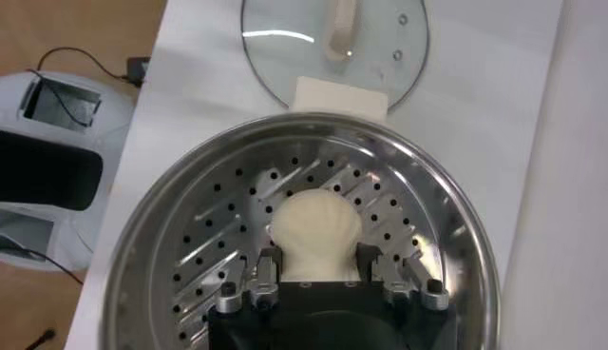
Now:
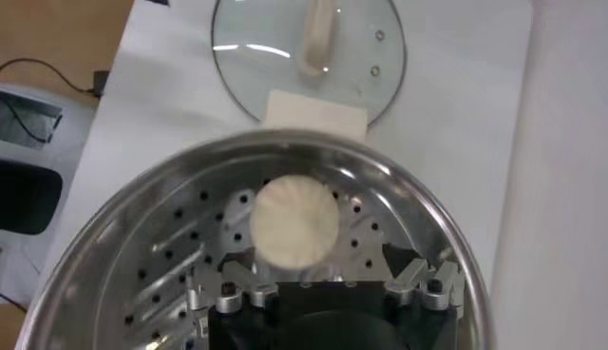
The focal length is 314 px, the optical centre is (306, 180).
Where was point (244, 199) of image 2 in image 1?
[274, 175]
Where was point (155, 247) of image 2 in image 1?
[197, 217]
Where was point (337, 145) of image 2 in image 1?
[359, 126]
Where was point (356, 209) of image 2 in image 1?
[376, 186]
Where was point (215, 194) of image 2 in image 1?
[248, 171]
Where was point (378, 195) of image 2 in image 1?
[396, 173]
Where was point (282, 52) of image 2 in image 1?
[307, 37]
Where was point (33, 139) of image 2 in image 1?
[76, 123]
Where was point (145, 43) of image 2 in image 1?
[180, 32]
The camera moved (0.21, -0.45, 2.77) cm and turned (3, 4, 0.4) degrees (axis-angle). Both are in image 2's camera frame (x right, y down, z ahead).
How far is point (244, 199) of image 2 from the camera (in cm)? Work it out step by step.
In image 1: (274, 175)
Lens distortion: small
Corrected for the turn = (274, 175) rotated by (-3, -4, -0.4) degrees = (252, 192)
Parallax in x = 252 - 244 = 8 px, too small to triangulate
Depth ≈ 27.3 cm
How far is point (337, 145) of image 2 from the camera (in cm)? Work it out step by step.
In image 1: (359, 126)
Lens distortion: small
Corrected for the turn = (359, 126) rotated by (-3, -4, -0.4) degrees = (336, 143)
Parallax in y = 143 - 145 = -2 px, too small to triangulate
Depth ≈ 21.8 cm
